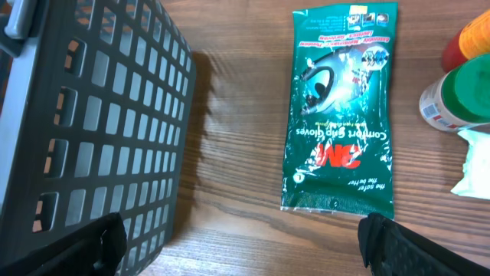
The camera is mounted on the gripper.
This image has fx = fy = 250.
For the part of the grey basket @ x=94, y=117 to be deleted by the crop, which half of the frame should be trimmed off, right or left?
Left

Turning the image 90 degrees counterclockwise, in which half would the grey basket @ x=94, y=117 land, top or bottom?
Bottom

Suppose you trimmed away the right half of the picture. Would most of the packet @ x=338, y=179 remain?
No

